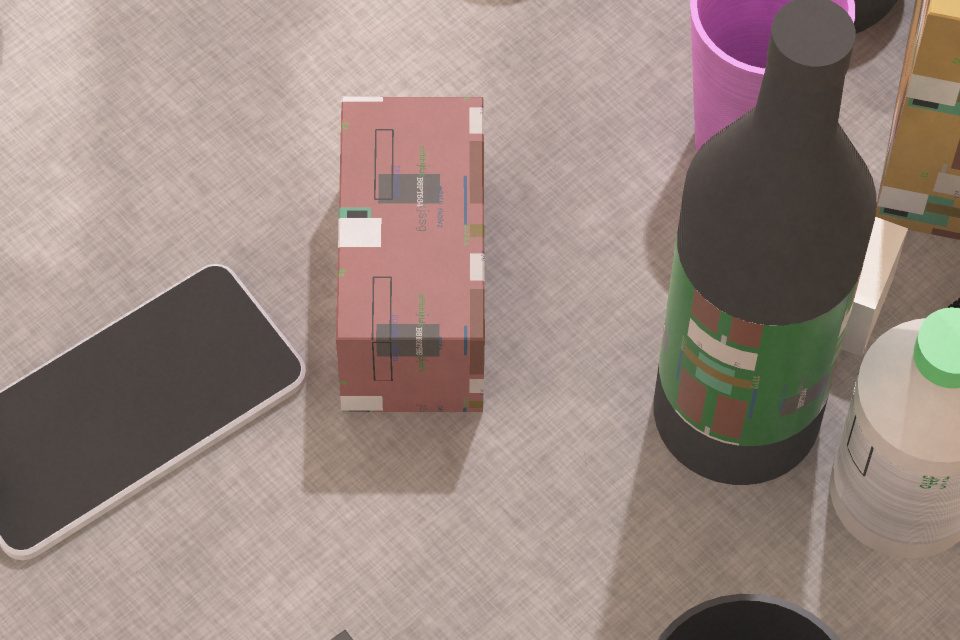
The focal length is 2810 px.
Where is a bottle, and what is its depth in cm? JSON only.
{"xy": [767, 264], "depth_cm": 108.3}
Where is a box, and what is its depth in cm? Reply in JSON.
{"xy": [411, 255], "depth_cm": 122.3}
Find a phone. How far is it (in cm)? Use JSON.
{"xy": [135, 405], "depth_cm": 125.7}
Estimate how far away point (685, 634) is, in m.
1.15
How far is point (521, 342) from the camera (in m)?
1.28
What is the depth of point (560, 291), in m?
1.30
